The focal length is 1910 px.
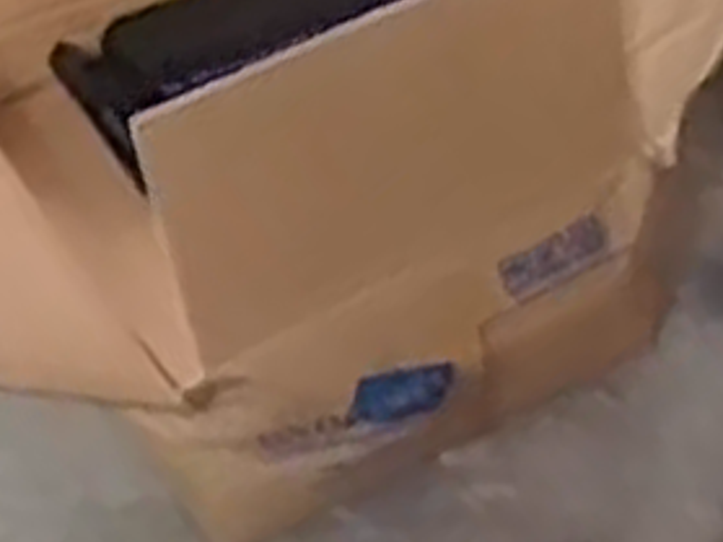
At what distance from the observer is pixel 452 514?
99.9 centimetres

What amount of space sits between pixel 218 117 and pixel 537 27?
173 mm

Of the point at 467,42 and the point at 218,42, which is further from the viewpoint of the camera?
the point at 218,42

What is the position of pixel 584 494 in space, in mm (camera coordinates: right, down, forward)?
(119, 119, 1016)

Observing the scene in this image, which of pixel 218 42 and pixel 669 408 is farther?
pixel 218 42

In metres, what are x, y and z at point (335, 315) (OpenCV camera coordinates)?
(-0.013, 0.022, 0.936)

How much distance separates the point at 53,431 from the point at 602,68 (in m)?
0.36

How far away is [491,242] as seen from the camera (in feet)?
3.20

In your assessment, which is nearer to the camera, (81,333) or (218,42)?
(81,333)

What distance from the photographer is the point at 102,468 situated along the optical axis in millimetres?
1035

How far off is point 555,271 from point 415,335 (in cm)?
8.6

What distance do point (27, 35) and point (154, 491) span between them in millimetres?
299

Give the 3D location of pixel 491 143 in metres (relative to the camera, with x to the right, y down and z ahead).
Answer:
(0.065, -0.063, 0.953)

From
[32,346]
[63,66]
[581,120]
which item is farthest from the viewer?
[63,66]

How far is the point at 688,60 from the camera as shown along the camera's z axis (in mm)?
1014

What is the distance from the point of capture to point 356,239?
0.93 m

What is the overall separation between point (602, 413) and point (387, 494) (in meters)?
0.14

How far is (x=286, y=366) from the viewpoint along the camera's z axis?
3.050 ft

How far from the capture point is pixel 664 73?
102.0cm

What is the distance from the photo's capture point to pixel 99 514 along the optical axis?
3.366 feet

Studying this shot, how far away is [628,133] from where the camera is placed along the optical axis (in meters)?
1.00

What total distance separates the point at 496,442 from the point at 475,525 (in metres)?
0.07

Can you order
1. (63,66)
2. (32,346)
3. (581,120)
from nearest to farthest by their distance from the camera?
(32,346), (581,120), (63,66)
